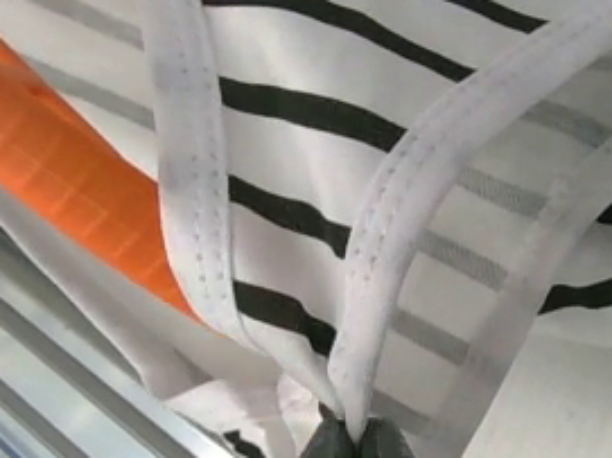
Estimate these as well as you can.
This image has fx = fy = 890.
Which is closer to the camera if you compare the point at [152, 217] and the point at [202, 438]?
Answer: The point at [152, 217]
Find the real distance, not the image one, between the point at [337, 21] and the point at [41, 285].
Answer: Roughly 20.9 cm
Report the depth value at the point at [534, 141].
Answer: Roughly 17.5 cm
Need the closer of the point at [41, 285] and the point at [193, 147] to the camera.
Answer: The point at [193, 147]
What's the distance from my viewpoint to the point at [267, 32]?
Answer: Roughly 14.8 cm
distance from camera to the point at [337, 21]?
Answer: Roughly 15.5 cm
